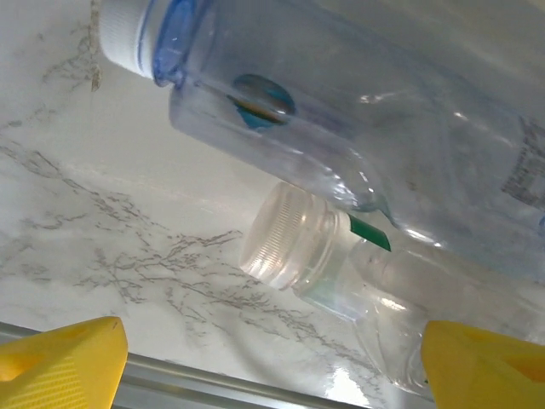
pixel (x=195, y=266) further from lens than pixel (x=526, y=193)
yes
Pixel (x=473, y=192) or pixel (x=13, y=278), farther from camera?
pixel (x=13, y=278)
Given pixel (x=157, y=234) and pixel (x=224, y=342), return the one farther from the camera.
pixel (x=224, y=342)
does pixel (x=27, y=265) sit further than 5 inches away from the lens
yes
In the actual world, pixel (x=526, y=193) is how far from pixel (x=157, y=234), in inches? Round it. Number only.
6
